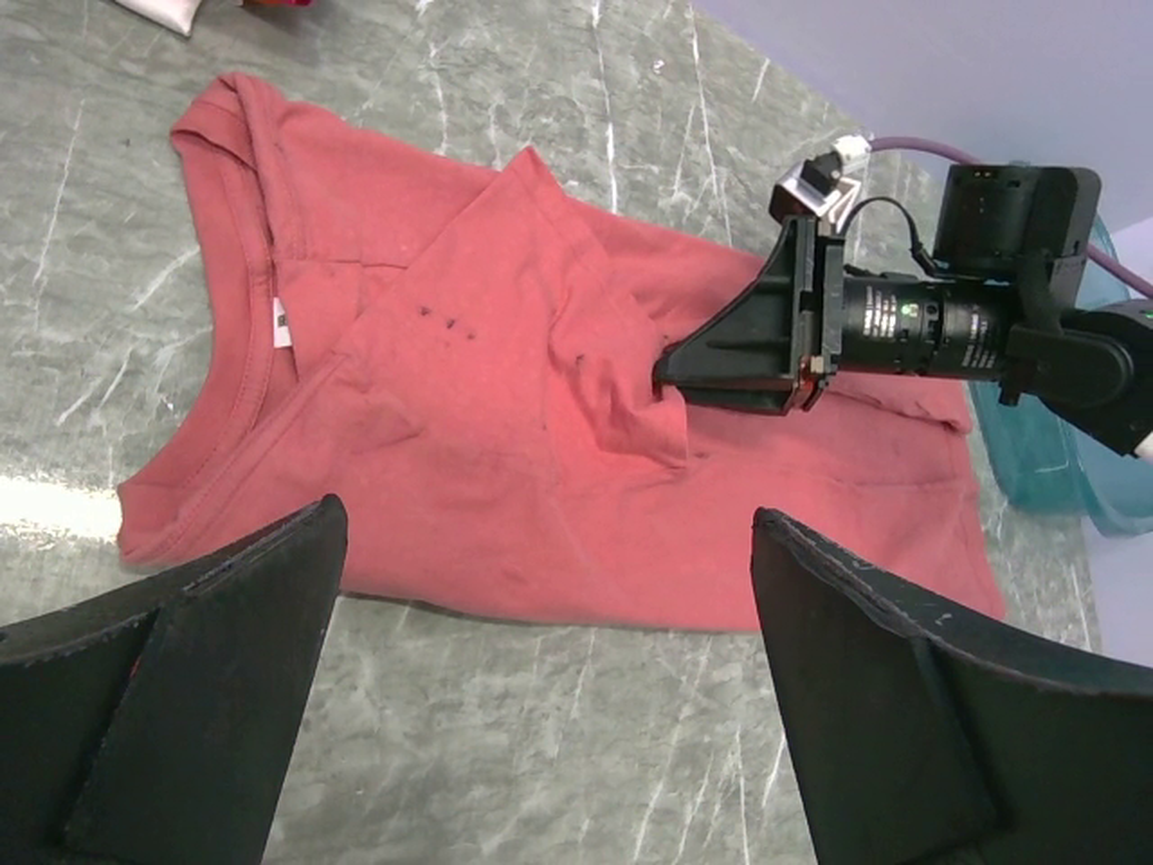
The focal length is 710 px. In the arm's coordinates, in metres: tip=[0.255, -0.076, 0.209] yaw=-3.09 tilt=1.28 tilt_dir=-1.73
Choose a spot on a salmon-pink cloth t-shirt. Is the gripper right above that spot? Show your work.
Salmon-pink cloth t-shirt: at (481, 319)
Going straight down, the gripper lands at: (303, 598)
Offset right in the image ≈ 0.071 m
Offset up in the image ≈ 0.152 m
Image right, in the arm's axes = (cos(yaw), sin(yaw)) = (cos(-3.09), sin(-3.09)) = (-0.999, -0.052)
Image up, in the arm's axes = (-sin(yaw), cos(yaw)) = (0.052, -0.999)
Move = offset right × image right + offset up × image up = 0.071 × (-0.999, -0.052) + 0.152 × (0.052, -0.999) = (-0.063, -0.156) m
Goal = tip + move = (0.255, -0.076) + (-0.063, -0.156) = (0.192, -0.232) m
Distance to move = √((-0.063)² + (-0.156)²) = 0.168 m
Lined up (within 0.02 m)? 0.168 ≥ 0.02, so no
